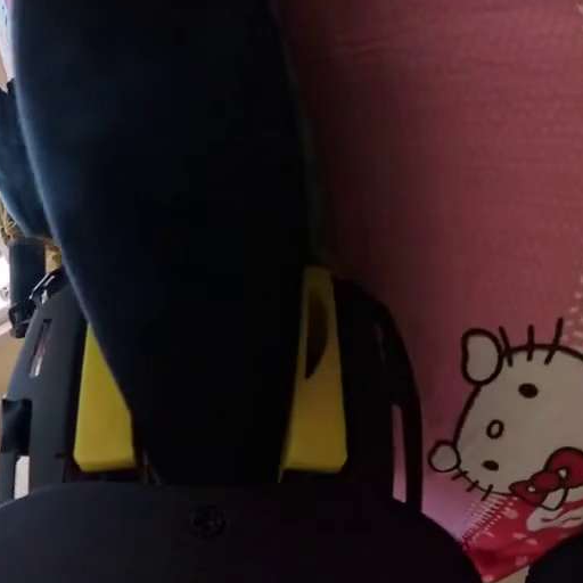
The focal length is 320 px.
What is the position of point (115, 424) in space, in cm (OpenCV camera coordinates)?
(-3.7, 3.1, 6.0)

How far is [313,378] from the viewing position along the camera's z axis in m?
0.080

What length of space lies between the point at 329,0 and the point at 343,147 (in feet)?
0.172

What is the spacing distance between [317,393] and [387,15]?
0.108 meters

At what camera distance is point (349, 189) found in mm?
119

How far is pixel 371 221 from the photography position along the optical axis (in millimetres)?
119

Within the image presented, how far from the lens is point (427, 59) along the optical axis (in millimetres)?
76

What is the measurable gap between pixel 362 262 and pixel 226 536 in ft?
0.355

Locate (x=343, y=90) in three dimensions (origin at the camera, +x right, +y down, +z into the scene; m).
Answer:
(0.021, -0.068, 0.099)

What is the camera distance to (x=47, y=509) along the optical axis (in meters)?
0.037

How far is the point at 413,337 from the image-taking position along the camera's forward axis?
12.9cm

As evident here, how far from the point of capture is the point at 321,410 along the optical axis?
0.074 m

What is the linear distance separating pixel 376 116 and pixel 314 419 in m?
0.093

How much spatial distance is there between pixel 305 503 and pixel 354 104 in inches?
4.45

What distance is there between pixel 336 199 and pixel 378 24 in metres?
0.066

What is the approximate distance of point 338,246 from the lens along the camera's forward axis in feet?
0.445

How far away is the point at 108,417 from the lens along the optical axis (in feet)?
0.199

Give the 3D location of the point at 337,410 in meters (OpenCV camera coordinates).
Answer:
(0.012, 0.028, 0.075)
